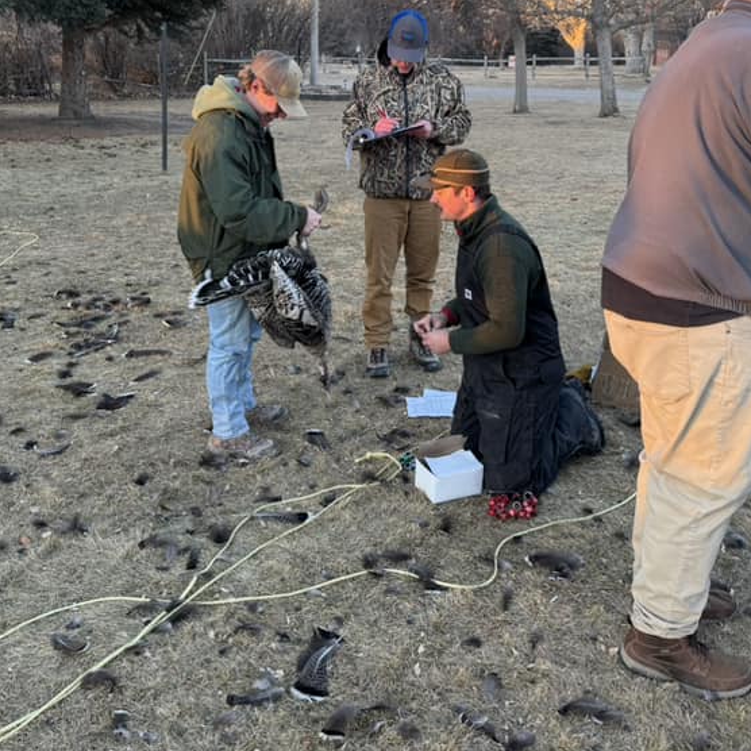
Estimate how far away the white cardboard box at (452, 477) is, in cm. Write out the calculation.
Endpoints: (413, 477), (483, 477)
Actual size ≈ 28.6 cm
Size in pixels = 483 − 413 = 70 px
Focal length ≈ 830 px
Distance = focal length × actual size / size in pixels = 830 × 28.6 / 70 = 339.1 cm
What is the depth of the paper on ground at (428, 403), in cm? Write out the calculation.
Endpoints: (405, 403), (455, 403)
Actual size ≈ 25.2 cm
Size in pixels = 455 − 405 = 50 px
Distance = focal length × actual size / size in pixels = 830 × 25.2 / 50 = 418.3 cm
